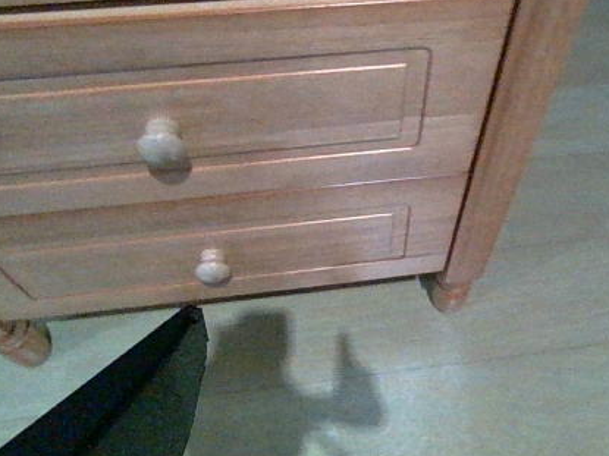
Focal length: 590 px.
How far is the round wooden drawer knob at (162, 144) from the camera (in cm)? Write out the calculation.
True size: about 2.3 cm
Edge pixels: (138, 150), (181, 140)
Size in pixels = sqrt((181 - 138)^2 + (150 - 140)^2) = 44 px
Distance = focal length * true size / size in pixels = 590 * 2.3 / 44 = 30.8 cm
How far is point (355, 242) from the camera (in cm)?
45.2
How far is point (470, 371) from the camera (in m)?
0.580
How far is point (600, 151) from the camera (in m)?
0.752
